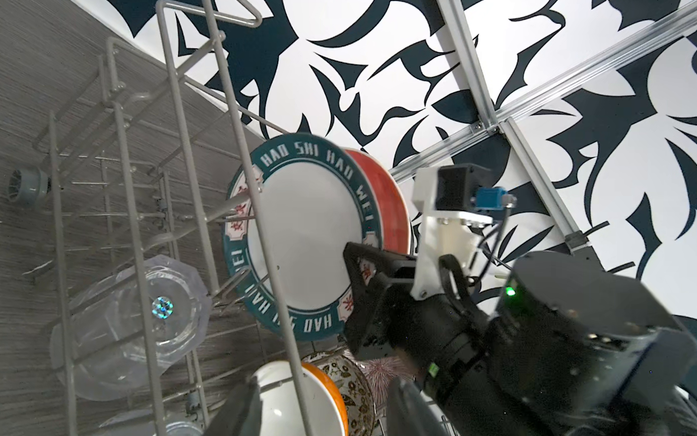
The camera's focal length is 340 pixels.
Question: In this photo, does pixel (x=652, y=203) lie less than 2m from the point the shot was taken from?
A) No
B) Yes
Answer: B)

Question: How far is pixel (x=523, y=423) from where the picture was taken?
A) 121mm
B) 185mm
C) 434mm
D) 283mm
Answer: B)

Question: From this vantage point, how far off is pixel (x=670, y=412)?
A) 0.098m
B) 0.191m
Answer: B)

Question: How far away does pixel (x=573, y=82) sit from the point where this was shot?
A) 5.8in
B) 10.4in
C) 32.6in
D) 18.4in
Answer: C)

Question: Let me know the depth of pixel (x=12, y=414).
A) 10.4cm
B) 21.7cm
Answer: B)

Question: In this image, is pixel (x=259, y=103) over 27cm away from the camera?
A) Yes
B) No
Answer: A)

